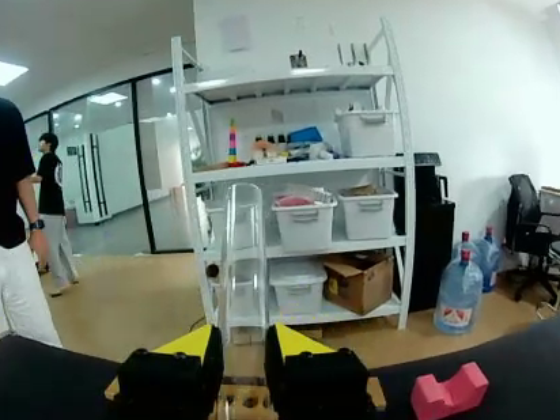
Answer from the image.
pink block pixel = (449,390)
